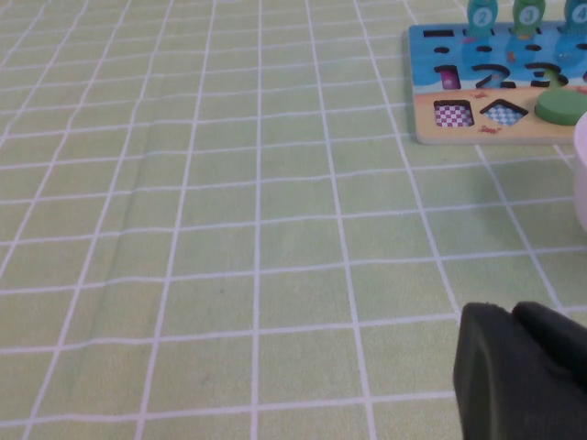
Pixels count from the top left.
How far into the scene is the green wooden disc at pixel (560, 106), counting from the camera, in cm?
Its depth is about 37.5 centimeters.

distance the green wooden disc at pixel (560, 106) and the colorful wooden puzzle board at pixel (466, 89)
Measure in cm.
Looks like 6.8 centimeters.

